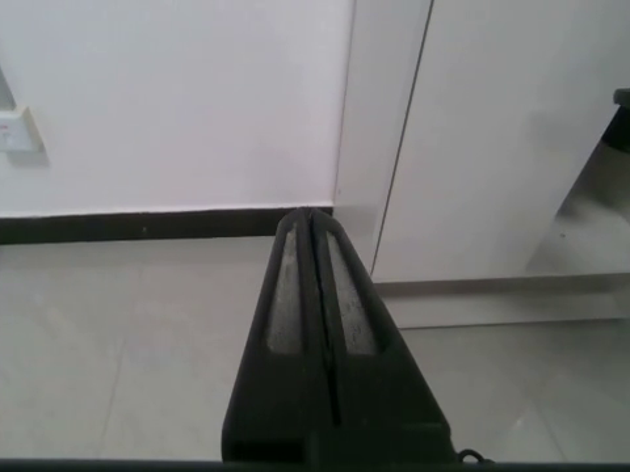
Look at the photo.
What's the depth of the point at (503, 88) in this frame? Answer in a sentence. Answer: It's roughly 41.8 cm from the lens.
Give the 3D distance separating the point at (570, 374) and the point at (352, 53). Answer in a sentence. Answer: My estimate is 56.9 cm.
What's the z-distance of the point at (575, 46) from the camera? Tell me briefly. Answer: Roughly 40.3 cm.
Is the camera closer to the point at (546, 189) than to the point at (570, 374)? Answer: yes
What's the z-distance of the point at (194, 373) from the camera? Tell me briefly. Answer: 59.2 cm.
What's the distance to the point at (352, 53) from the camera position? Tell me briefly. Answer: 57.3 cm, roughly.
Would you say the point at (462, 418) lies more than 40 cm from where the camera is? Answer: yes
